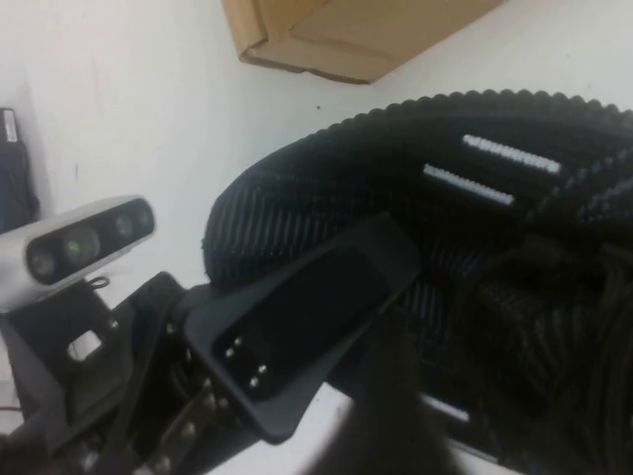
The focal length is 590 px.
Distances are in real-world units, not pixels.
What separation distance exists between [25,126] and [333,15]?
1.925 ft

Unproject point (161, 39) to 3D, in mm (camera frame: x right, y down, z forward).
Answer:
(-142, -200, 583)

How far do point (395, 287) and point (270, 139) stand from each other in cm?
34.3

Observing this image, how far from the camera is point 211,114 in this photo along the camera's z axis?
54.6 centimetres

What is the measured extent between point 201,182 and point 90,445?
0.364 m

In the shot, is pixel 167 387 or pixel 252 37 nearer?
pixel 167 387

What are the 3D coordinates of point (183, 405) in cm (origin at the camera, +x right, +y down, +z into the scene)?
(-3.7, 4.8, 17.8)

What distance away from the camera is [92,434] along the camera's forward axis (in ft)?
0.730

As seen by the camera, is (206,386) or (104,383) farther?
(104,383)

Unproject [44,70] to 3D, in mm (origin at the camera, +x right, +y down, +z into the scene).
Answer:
(-319, -209, 725)

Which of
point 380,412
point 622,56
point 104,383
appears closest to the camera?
point 380,412

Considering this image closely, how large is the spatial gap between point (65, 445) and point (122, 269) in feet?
1.440

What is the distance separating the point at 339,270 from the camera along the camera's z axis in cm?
18.0

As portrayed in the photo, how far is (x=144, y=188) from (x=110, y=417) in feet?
1.418

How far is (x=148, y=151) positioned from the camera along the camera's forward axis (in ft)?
1.994

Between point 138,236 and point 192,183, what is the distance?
0.995 ft

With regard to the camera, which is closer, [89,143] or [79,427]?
[79,427]

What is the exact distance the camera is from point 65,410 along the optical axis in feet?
0.776

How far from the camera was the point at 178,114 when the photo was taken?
575 mm

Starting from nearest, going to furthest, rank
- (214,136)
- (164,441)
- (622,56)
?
(164,441)
(622,56)
(214,136)

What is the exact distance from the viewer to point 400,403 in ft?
0.229

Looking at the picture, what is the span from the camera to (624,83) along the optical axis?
1.094 feet

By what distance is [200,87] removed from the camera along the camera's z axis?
553 millimetres
